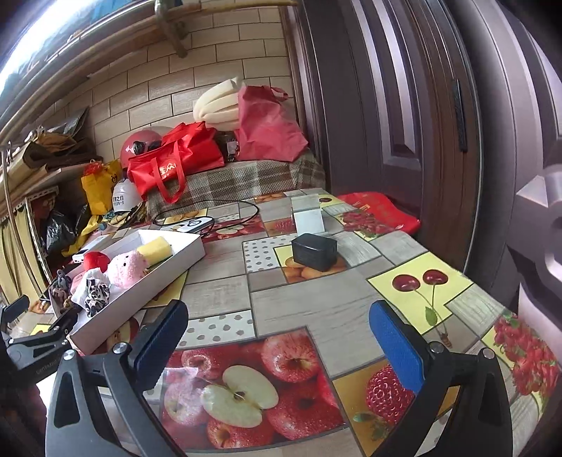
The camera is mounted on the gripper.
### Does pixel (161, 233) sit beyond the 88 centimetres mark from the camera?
no

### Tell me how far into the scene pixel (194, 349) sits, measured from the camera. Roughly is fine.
around 20 centimetres

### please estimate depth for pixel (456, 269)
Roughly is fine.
around 34 centimetres

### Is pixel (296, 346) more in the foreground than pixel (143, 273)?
yes

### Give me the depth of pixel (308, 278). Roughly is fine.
around 30 centimetres

